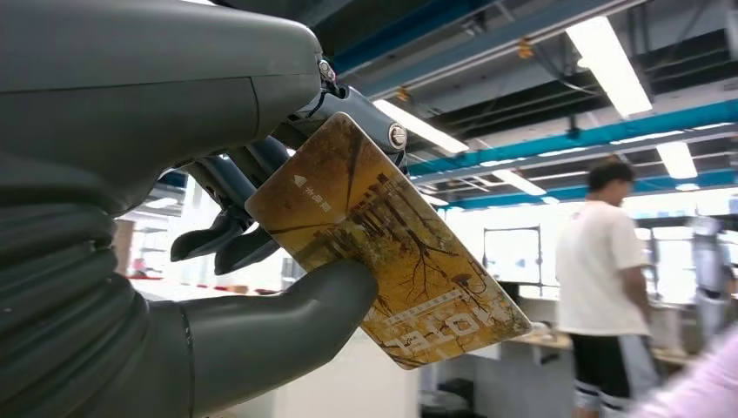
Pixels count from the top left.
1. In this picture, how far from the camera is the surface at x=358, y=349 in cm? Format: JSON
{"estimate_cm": 41.9}
